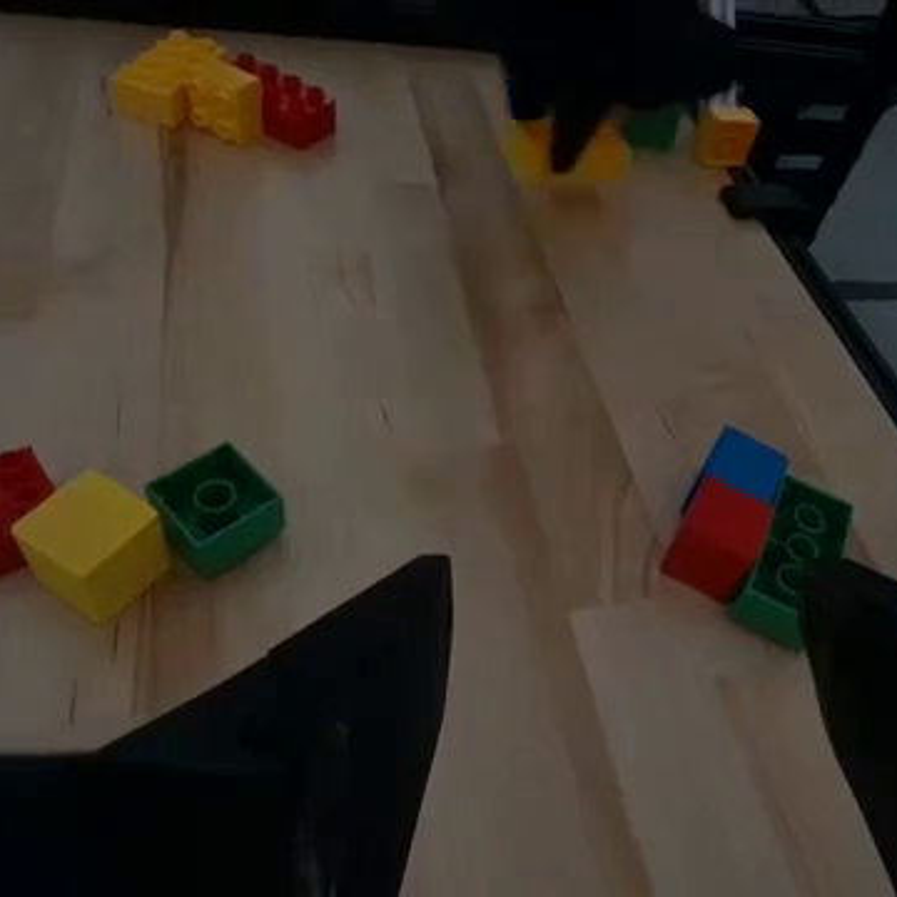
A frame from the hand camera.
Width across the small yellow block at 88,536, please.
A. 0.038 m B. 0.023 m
A
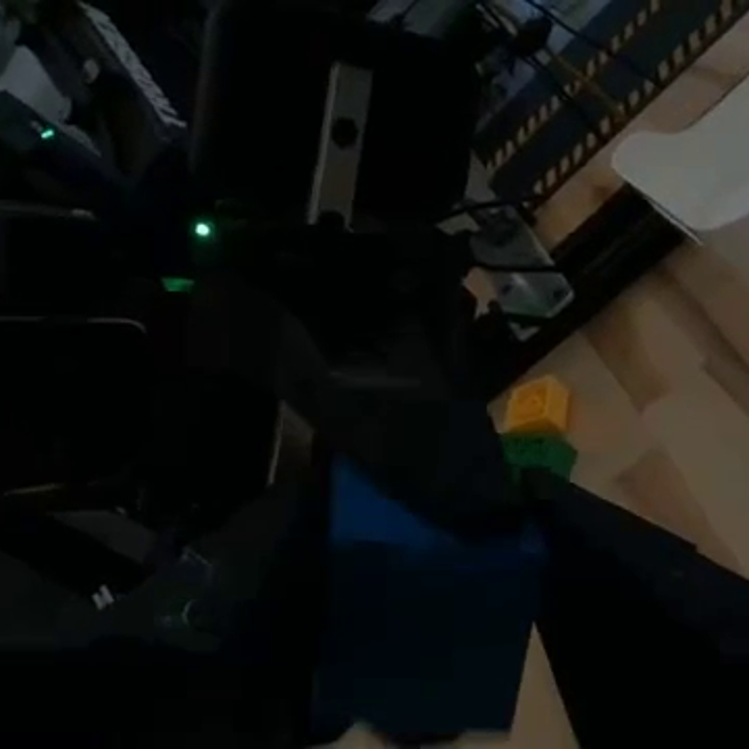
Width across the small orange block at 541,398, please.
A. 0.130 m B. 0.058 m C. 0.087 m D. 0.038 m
D
